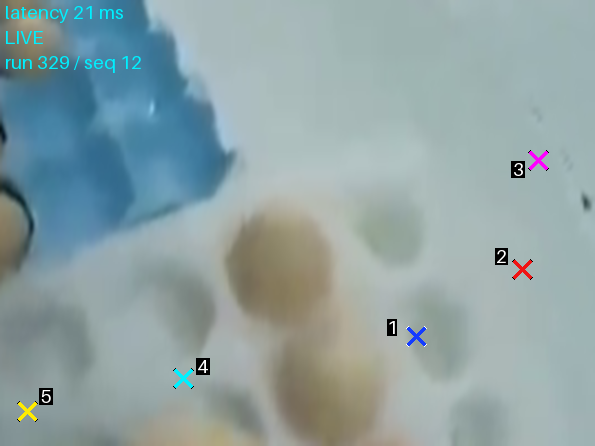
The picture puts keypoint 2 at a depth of 24.6 centimetres.
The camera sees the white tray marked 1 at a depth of 19.2 centimetres.
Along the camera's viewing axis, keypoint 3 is 28.3 centimetres out.
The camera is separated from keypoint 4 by 16.3 centimetres.
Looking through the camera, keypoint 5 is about 14.7 centimetres away.
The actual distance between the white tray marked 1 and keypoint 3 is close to 17.0 centimetres.
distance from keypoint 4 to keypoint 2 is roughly 19.4 centimetres
